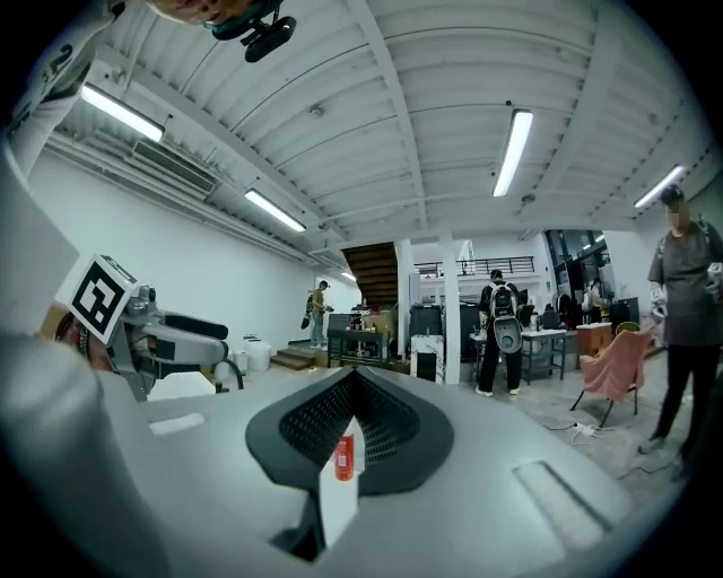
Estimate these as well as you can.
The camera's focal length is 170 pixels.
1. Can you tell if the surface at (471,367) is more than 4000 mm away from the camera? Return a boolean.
False
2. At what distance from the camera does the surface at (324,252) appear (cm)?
440 cm
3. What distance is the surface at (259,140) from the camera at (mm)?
1356 mm
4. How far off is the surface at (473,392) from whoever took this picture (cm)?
194 cm
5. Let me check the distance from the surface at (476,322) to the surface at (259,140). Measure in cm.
406 cm
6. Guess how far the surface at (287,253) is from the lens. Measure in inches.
153 in
